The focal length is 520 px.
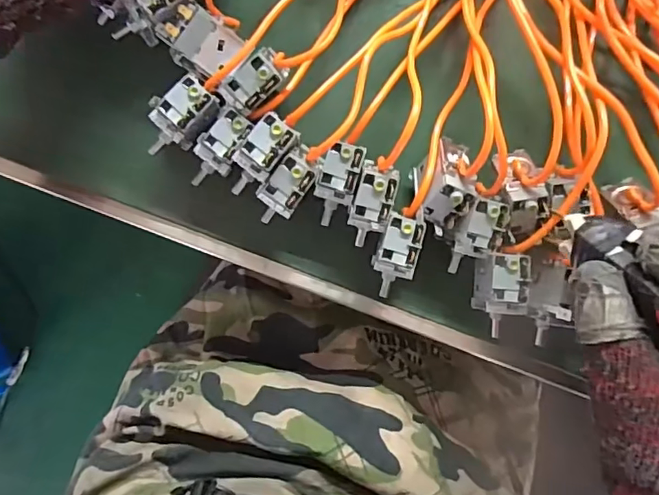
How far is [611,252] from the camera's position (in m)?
0.271

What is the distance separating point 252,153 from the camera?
31.3 centimetres

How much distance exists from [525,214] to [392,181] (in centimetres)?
8.7

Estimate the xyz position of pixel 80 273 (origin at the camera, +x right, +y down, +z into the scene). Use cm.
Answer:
(-56.6, 5.9, 116.6)

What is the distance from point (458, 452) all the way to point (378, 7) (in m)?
0.349

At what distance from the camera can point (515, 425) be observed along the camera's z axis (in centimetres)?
45.6

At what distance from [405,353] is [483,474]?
111mm

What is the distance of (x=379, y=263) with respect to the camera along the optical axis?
0.330 m

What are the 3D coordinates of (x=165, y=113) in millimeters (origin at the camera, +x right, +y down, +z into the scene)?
(-103, -84, 319)

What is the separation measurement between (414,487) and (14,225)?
1.057 metres

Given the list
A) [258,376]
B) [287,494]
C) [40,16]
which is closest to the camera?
[40,16]

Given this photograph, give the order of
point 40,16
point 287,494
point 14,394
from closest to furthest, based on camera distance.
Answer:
point 40,16 < point 287,494 < point 14,394

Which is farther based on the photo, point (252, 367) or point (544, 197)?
point (252, 367)

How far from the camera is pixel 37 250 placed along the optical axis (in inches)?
44.37

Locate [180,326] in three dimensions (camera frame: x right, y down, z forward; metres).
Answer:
(-0.141, 0.074, 0.490)

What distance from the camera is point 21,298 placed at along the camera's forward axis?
3.708 feet

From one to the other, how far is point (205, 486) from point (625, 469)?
0.253 meters

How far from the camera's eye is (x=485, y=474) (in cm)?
42.5

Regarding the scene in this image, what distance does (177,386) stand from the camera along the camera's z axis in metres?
0.424

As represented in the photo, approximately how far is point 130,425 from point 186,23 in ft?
1.026

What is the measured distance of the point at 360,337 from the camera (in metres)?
0.433

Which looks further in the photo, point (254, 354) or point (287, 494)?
point (254, 354)

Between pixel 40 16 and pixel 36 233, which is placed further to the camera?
pixel 36 233
